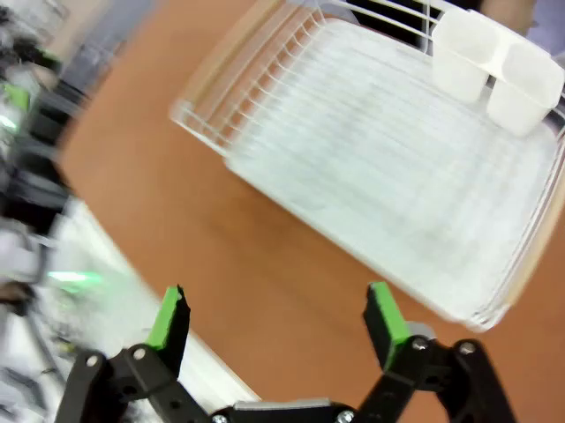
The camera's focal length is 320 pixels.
Where along the depth axis is the table near (291, 292), counting from the camera, in inches? Round it. Number only. 18
Calculate the distance from the surface at (342, 375) to the rack near (380, 168). Give it in inches. Round it. Number only. 11
Depth reading at the rack near (380, 168), in inches? Round it. Number only. 17
What's the z-distance of the surface at (288, 326) from the camera, in inches? Round it. Number only. 17
how much further is the surface at (342, 375) than the surface at (504, 55) from the cam
Give it in inches. Round it. Number only. 5
Does the surface at (152, 109) appear deeper in the image than the surface at (525, 411)? Return a boolean. true
